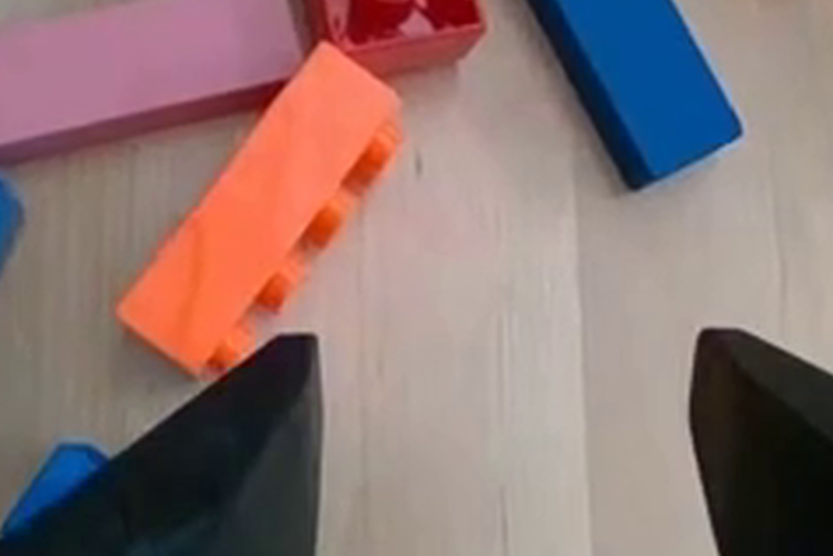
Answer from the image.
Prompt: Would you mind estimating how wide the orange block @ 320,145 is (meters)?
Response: 0.022m.

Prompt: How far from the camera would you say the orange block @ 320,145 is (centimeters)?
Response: 21.0cm.

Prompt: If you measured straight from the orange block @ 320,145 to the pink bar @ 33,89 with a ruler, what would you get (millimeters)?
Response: 59mm.

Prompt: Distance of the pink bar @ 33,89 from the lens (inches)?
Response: 8.7in.

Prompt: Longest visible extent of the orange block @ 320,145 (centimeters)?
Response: 6.3cm.

